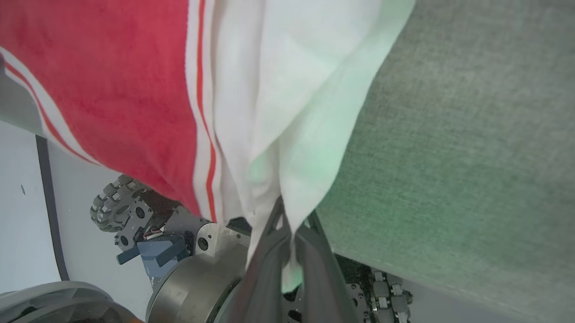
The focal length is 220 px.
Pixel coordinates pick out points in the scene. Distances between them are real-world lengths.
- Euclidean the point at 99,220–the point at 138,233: 7.3 cm
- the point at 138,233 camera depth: 39.9 cm
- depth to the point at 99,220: 39.4 cm
